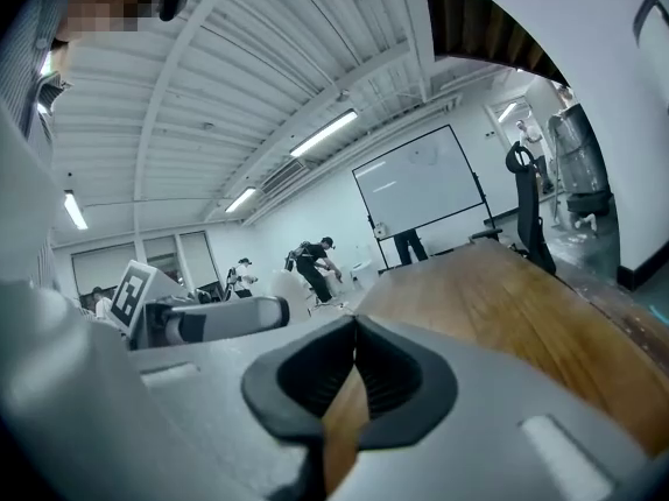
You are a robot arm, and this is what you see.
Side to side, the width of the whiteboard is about 1.18 metres.
